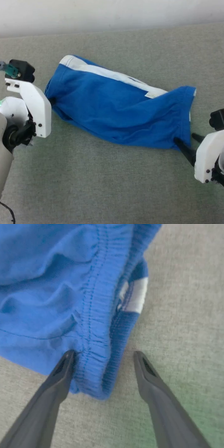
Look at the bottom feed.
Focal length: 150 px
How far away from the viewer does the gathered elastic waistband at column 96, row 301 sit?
4 inches
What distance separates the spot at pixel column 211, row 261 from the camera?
4 inches
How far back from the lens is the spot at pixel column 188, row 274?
4 inches
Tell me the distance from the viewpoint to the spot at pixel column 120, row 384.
4 inches
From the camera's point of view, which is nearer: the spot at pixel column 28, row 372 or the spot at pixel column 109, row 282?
the spot at pixel column 109, row 282
